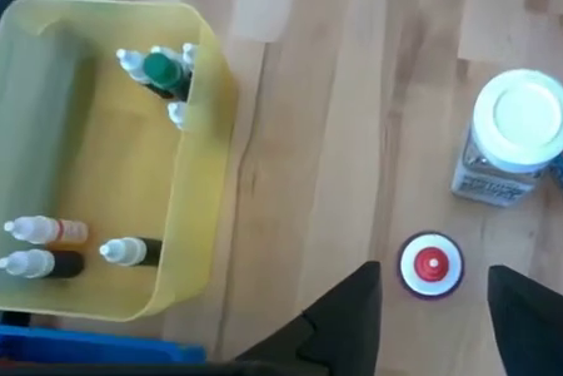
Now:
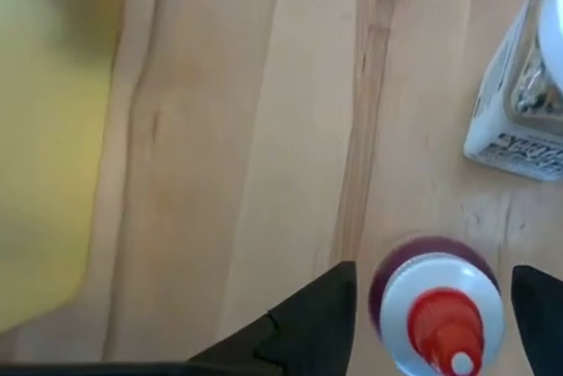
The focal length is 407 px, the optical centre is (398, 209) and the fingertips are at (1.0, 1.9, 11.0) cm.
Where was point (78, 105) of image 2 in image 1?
[214, 170]
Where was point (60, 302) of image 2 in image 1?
[193, 294]
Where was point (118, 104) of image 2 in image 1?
[231, 168]
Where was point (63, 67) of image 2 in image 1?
[211, 149]
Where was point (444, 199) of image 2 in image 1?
[440, 219]
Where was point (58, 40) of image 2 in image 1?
[210, 135]
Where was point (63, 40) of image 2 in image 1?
[212, 134]
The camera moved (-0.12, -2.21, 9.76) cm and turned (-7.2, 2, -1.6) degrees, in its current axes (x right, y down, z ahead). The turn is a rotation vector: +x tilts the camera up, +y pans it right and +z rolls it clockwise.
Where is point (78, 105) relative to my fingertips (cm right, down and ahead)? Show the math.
Match in image 1: (214, 170)
Lens distortion: small
With the camera's turn undone = (214, 170) rotated by (7.2, -2, 1.6) degrees = (194, 111)
Parallax in x = 194 - 78 = 116 px
Pixels from centre = 194 - 398 = -204 px
Depth = (focal length · move right - pixels from centre · move ahead) / parallax = (407 · (-0.12) - (-204) · 9.76) / 116 = (-48.84 - (-1991.04)) / 116 = 1942.2 / 116 = 16.7 cm
Right of the camera ≈ -13.4 cm
Down from the camera ≈ -4.3 cm
Offset = (right, down, depth) - fingertips = (-13.4, -4.3, 16.7) - (1.0, 1.9, 11.0) = (-14.4, -6.2, 5.7) cm
Would the fingertips close on that exact spot? no
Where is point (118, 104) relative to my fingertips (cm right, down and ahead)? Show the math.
Match in image 1: (231, 168)
Lens distortion: small
With the camera's turn undone = (231, 168) rotated by (7.2, -2, 1.6) degrees = (212, 109)
Parallax in x = 212 - 118 = 94 px
Pixels from centre = 212 - 398 = -186 px
Depth = (focal length · move right - pixels from centre · move ahead) / parallax = (407 · (-0.12) - (-186) · 9.76) / 94 = (-48.84 - (-1815.36)) / 94 = 1766.52 / 94 = 18.8 cm
Right of the camera ≈ -13.2 cm
Down from the camera ≈ -4.9 cm
Offset = (right, down, depth) - fingertips = (-13.2, -4.9, 18.8) - (1.0, 1.9, 11.0) = (-14.2, -6.8, 7.8) cm
Would the fingertips close on that exact spot? no
